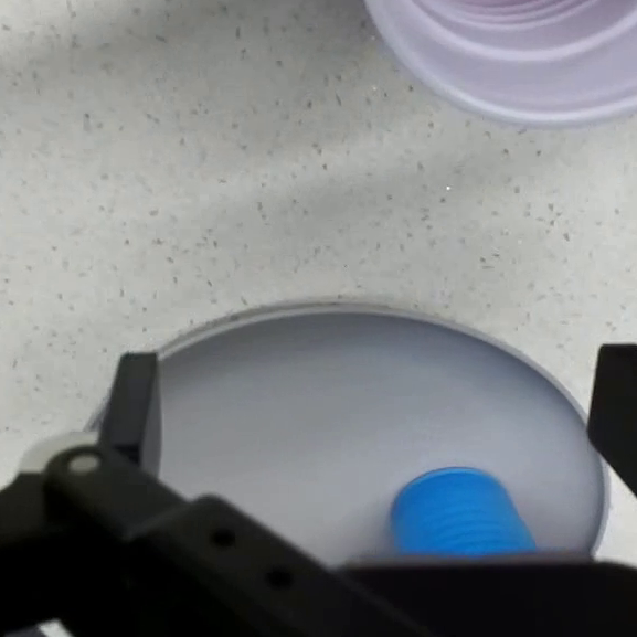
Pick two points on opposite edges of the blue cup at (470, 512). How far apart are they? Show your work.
Actual size ≈ 5.9 cm
Opposite edges: (390, 512), (518, 512)
Size in the image = 518 - 390 = 128 px
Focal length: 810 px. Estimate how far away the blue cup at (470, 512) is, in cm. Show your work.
Distance from the camera = focal length · actual size / size in the image = 810 · 5.9 / 128 = 37.3 cm
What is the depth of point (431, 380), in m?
0.36
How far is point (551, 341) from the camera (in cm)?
35.4
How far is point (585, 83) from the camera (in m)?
0.18
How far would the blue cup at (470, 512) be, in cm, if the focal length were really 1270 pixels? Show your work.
Distance from the camera = focal length · actual size / size in the image = 1270 · 5.9 / 128 = 58.5 cm
